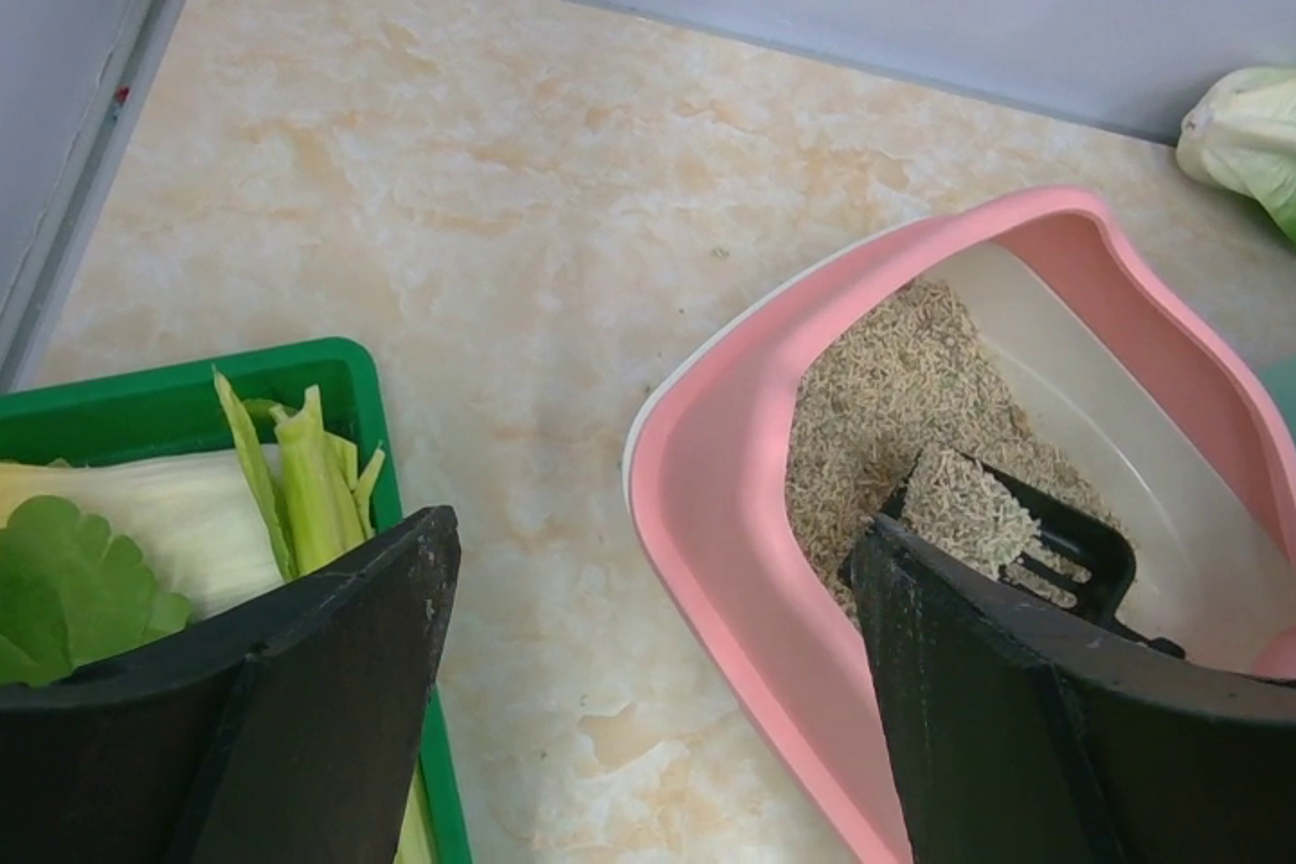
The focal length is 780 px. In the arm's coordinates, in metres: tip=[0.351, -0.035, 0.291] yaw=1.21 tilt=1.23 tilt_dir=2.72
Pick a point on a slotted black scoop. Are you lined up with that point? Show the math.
Slotted black scoop: pixel (1082, 540)
Where the gripper would land, going straight down: (556, 650)
Error right in the image ~ 0.262 m
Error up in the image ~ 0.054 m
Image right, in the arm's axes = (cos(yaw), sin(yaw)) = (cos(1.21), sin(1.21)) = (0.353, 0.936)
Image up, in the arm's axes = (-sin(yaw), cos(yaw)) = (-0.936, 0.353)
Move = error right * image right + error up * image up = 0.262 * (0.353, 0.936) + 0.054 * (-0.936, 0.353) = (0.042, 0.264) m
Goal = tip + move = (0.351, -0.035) + (0.042, 0.264) = (0.393, 0.229) m
Length of the move = sqrt(0.042**2 + 0.264**2) = 0.267 m
Lined up (within 0.02 m)? 0.267 >= 0.02, so no
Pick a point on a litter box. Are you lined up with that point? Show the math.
Litter box: pixel (1142, 396)
Where the gripper would land, going straight down: (556, 650)
Error right in the image ~ 0.299 m
Error up in the image ~ 0.129 m
Image right, in the arm's axes = (cos(yaw), sin(yaw)) = (cos(1.21), sin(1.21)) = (0.353, 0.936)
Image up, in the arm's axes = (-sin(yaw), cos(yaw)) = (-0.936, 0.353)
Move = error right * image right + error up * image up = 0.299 * (0.353, 0.936) + 0.129 * (-0.936, 0.353) = (-0.015, 0.325) m
Goal = tip + move = (0.351, -0.035) + (-0.015, 0.325) = (0.336, 0.290) m
Length of the move = sqrt((-0.015)**2 + 0.325**2) = 0.325 m
Lined up (within 0.02 m)? 0.325 >= 0.02, so no
